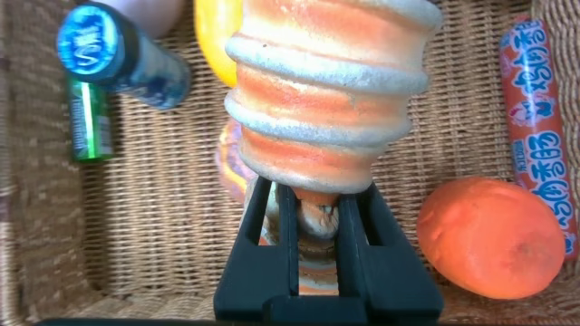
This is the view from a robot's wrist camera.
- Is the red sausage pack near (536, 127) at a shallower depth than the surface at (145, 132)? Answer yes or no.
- Yes
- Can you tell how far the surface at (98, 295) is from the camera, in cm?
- 25.2 centimeters
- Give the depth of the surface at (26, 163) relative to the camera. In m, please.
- 0.212 meters
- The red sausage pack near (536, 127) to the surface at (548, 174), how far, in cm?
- 3.3 centimeters
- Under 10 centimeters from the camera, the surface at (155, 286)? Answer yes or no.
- No
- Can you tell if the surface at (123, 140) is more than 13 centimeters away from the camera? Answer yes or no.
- Yes
